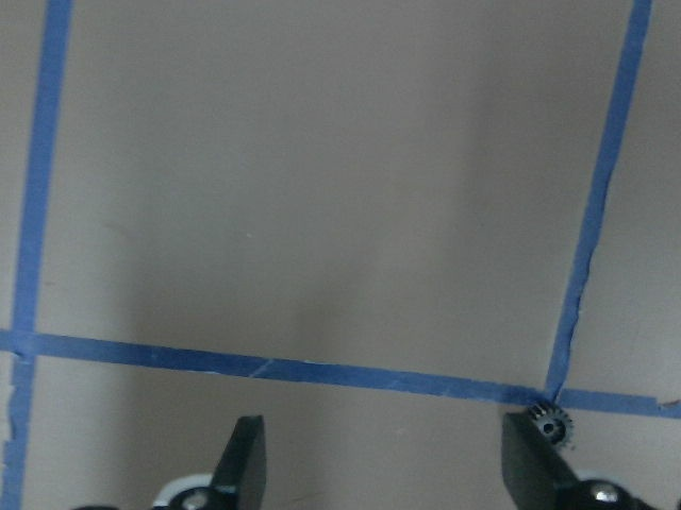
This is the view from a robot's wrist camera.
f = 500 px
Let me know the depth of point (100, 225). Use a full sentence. Point (100, 225) lies at roughly 0.213 meters from the camera.
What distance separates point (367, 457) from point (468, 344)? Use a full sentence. The direct distance between point (367, 457) and point (468, 344) works out to 0.075 meters.
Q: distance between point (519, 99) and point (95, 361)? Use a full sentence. The straight-line distance between point (519, 99) and point (95, 361) is 0.223 meters.
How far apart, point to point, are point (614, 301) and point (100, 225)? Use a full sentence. From point (614, 301) to point (100, 225) it is 0.240 meters.
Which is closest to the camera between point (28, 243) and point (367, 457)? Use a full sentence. Between point (367, 457) and point (28, 243), the nearer to the camera turns out to be point (28, 243).
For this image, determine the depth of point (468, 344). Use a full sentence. Point (468, 344) sits 0.240 meters from the camera.
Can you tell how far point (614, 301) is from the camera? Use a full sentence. The camera sees point (614, 301) at a depth of 0.242 meters.
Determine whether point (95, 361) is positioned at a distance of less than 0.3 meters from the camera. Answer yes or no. yes
